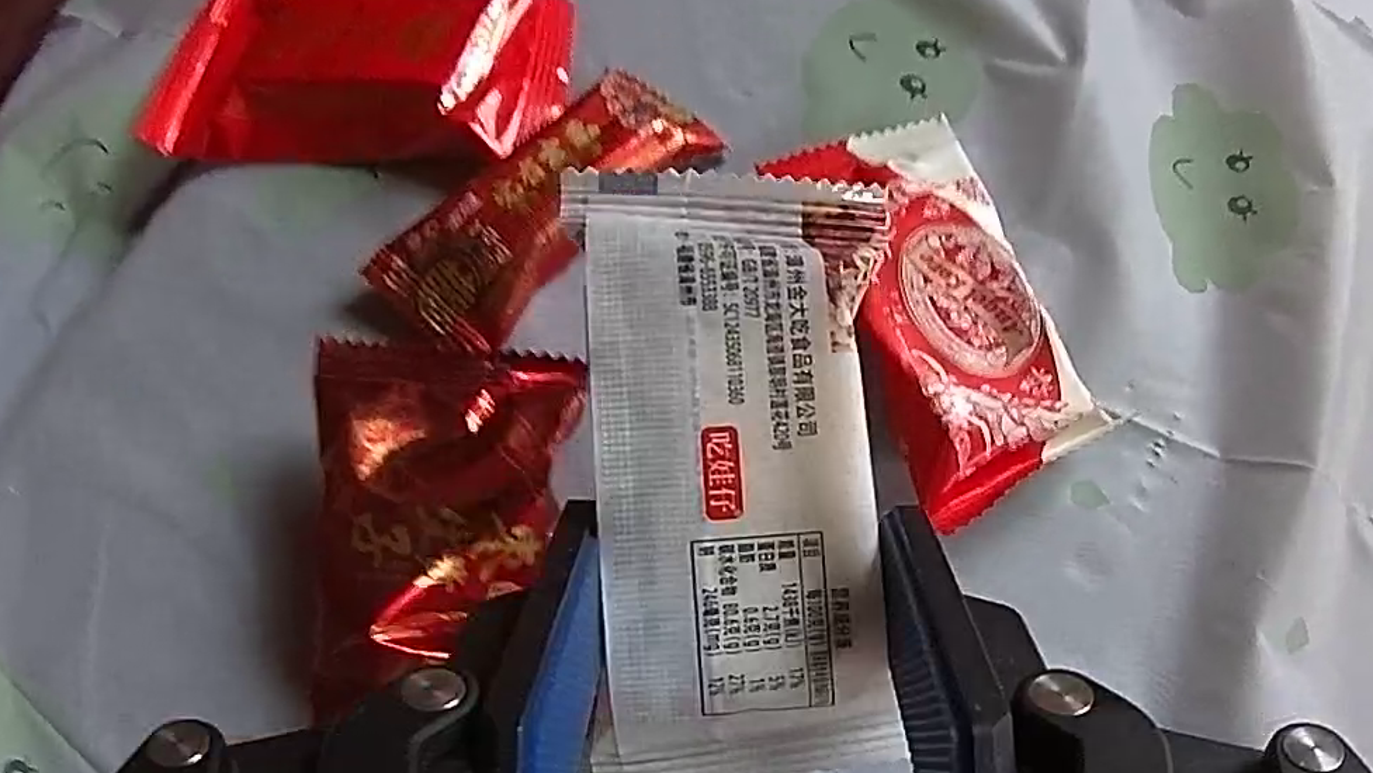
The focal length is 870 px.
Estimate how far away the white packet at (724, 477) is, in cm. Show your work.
True span ≈ 3.6 cm
Edges: (597, 485), (871, 469)
Span in the image = √((871 − 597)² + (485 − 469)²) = 274 px
Depth = focal length × true span / span in the image = 870 × 3.6 / 274 = 11.4 cm
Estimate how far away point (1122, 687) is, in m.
0.144
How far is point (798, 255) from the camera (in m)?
0.118
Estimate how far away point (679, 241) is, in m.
0.117
